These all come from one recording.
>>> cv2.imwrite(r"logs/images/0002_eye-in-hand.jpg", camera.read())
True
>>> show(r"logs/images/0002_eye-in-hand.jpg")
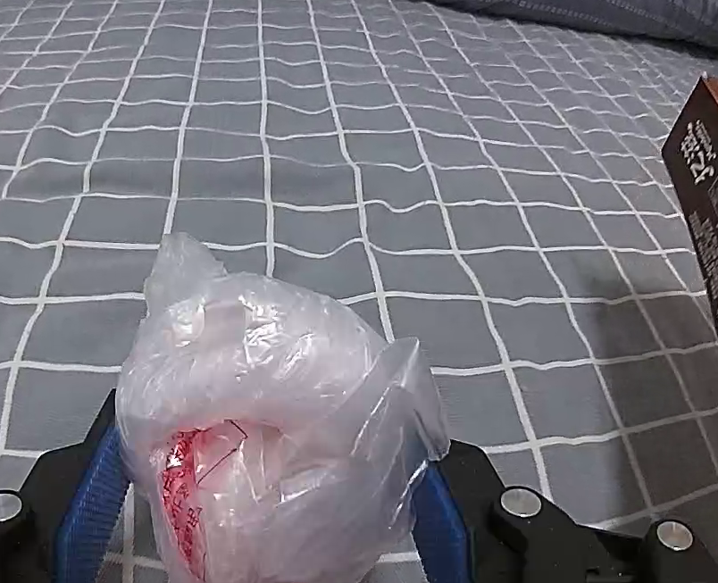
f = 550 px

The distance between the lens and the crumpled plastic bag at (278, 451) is 8 centimetres.
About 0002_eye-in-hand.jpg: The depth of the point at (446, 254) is 27 centimetres.
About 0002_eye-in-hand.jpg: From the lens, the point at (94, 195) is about 26 centimetres away.
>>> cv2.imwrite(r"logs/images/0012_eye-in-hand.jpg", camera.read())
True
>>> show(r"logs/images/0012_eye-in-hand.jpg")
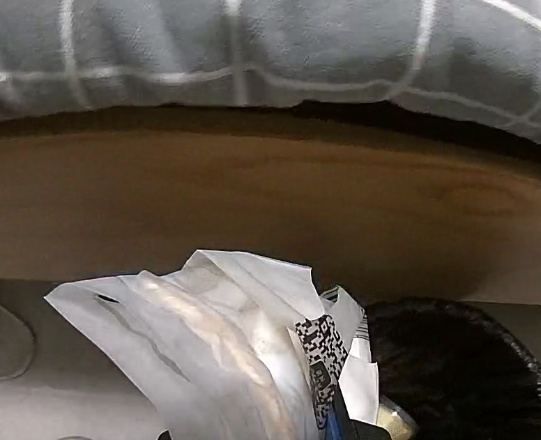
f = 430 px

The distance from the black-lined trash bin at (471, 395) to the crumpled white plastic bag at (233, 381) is 35 centimetres.
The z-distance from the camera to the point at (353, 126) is 17 centimetres.
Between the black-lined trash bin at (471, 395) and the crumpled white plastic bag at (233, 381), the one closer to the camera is the crumpled white plastic bag.
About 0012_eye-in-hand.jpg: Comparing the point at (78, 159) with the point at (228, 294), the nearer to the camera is the point at (228, 294).
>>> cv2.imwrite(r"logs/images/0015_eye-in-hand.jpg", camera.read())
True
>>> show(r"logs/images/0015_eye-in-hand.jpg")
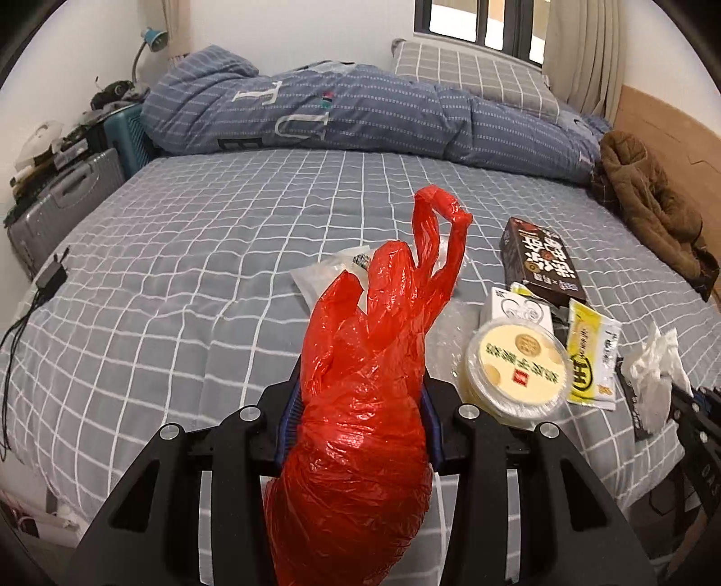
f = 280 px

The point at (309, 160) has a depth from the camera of 63 centimetres.
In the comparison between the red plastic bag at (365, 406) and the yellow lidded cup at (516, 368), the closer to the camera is the red plastic bag.
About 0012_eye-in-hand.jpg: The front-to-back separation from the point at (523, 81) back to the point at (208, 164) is 7 centimetres.
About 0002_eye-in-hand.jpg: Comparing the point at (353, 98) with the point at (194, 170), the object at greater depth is the point at (353, 98).
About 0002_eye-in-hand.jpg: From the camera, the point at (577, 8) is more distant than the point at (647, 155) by 18 centimetres.
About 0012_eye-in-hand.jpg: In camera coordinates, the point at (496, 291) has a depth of 31 centimetres.
